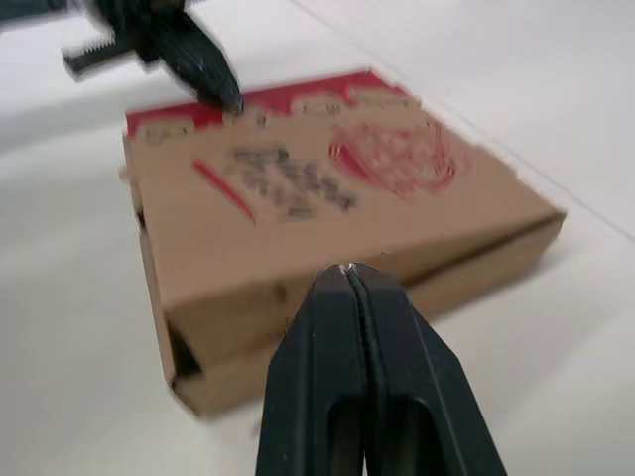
**Question:** Find the depth of the spot at (341, 138). Measure in cm. Reply in plain English.
**Answer:** Looking through the camera, the spot at (341, 138) is about 21 cm away.

**Question:** Camera-to-spot at (256, 137) range, in cm? Reply in plain English.
**Answer:** The depth of the spot at (256, 137) is 21 cm.

**Question:** in the picture how much farther away the spot at (405, 192) is than the spot at (278, 370)
Measure in cm. Reply in plain English.
**Answer:** The front-to-back separation from the spot at (278, 370) back to the spot at (405, 192) is 11 cm.

**Question:** How far from the spot at (341, 138) is the spot at (366, 247), in cm? Reply in plain English.
**Answer:** Measured point to point, the spot at (366, 247) and the spot at (341, 138) are 9 cm apart.

**Question:** Who's farther from the camera here, the spot at (188, 295) or the spot at (368, 168)? Reply in plain English.
**Answer:** Of the spot at (188, 295) and the spot at (368, 168), the more remote from the camera is the spot at (368, 168).

**Question:** Are the camera and the spot at (366, 247) more than 20 cm apart? Answer yes or no.
**Answer:** no

**Question:** How far is the spot at (188, 295) located from the spot at (278, 370), in cm? Reply in plain English.
**Answer:** Between the spot at (188, 295) and the spot at (278, 370), the distance is 7 cm.

